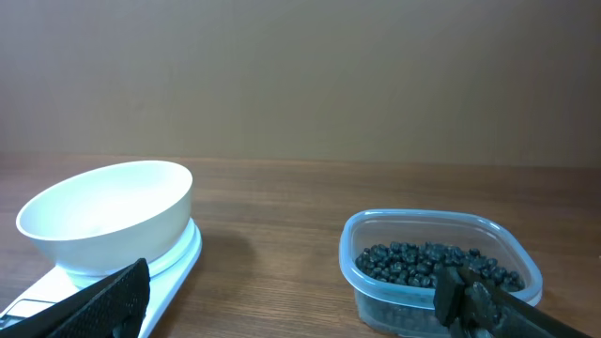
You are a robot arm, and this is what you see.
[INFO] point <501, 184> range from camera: 52.2 centimetres
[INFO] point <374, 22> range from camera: 51.3 centimetres
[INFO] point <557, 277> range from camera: 33.2 centimetres
